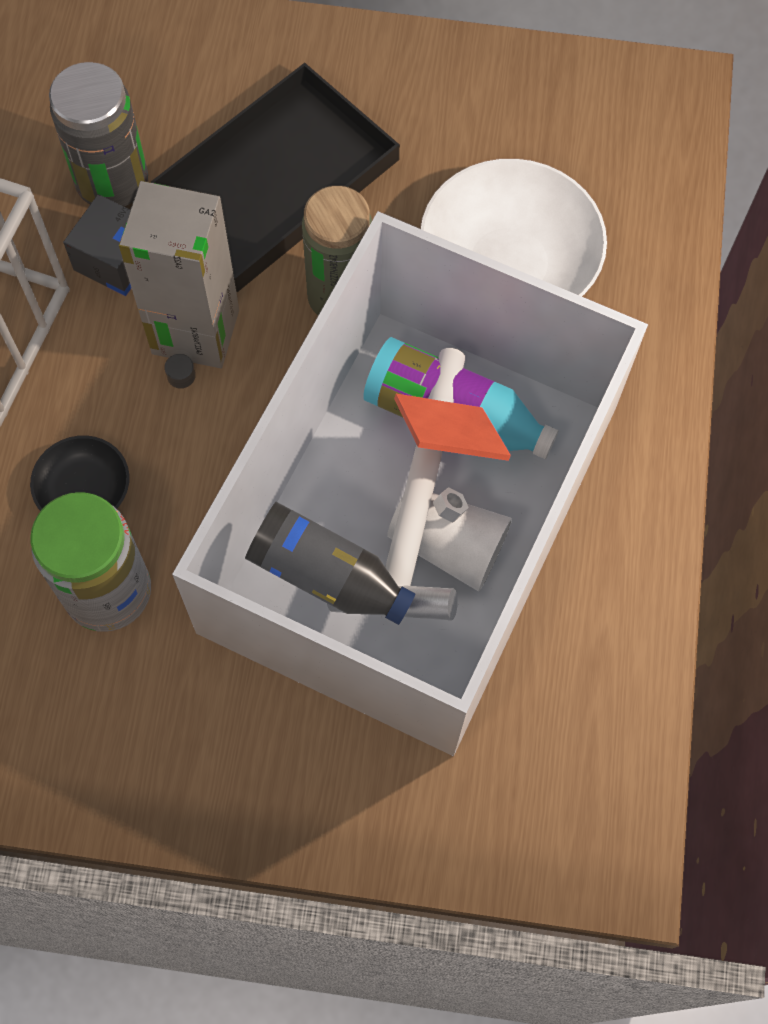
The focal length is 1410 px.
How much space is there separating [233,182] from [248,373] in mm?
221

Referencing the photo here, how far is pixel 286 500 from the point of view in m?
1.338

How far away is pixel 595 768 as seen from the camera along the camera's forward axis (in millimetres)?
1252

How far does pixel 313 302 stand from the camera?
139.0 cm

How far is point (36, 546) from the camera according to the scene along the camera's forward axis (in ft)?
3.808

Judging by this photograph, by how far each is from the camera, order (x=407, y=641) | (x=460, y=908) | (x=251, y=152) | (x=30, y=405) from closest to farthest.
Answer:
(x=460, y=908)
(x=407, y=641)
(x=30, y=405)
(x=251, y=152)

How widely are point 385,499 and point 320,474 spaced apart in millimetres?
67

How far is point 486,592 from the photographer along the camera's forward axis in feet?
4.288

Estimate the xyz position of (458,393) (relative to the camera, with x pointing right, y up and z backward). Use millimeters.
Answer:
(69, 110, -1307)

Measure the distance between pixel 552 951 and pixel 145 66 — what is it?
1029mm

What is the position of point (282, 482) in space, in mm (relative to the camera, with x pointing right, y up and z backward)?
(-95, 28, -1323)

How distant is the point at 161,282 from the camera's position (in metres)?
1.252

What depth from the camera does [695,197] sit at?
1468 millimetres

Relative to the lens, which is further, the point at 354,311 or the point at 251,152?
the point at 251,152

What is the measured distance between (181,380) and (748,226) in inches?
32.58

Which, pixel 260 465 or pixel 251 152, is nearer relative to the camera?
pixel 260 465

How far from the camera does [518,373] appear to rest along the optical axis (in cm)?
138.9
